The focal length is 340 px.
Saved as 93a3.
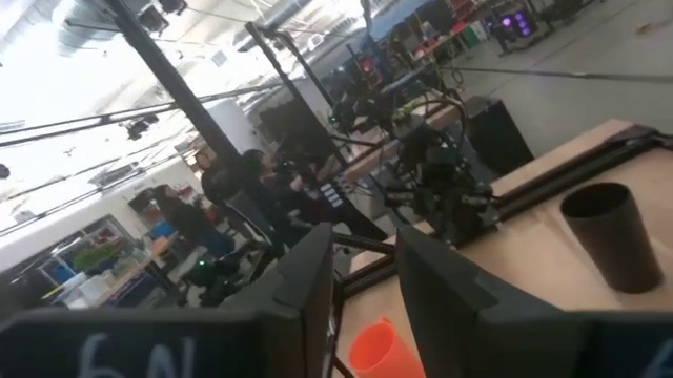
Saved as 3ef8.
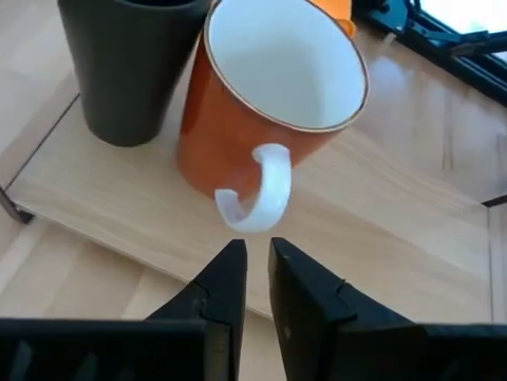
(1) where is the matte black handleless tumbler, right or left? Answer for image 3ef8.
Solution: left
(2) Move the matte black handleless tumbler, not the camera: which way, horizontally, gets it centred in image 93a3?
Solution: left
